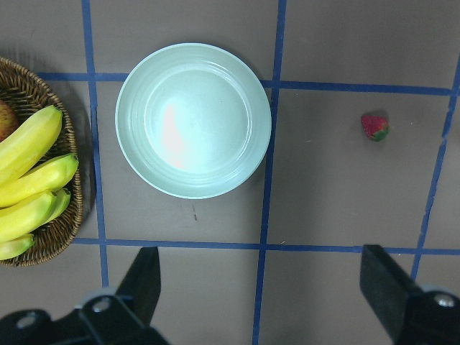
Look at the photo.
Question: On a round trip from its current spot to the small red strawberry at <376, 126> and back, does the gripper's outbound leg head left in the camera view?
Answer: No.

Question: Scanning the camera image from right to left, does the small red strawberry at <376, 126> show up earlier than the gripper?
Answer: Yes.

